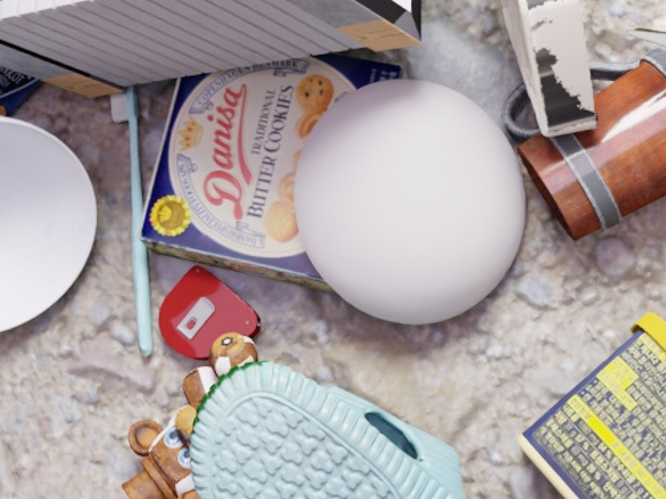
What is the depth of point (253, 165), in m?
0.75
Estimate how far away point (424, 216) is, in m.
0.70
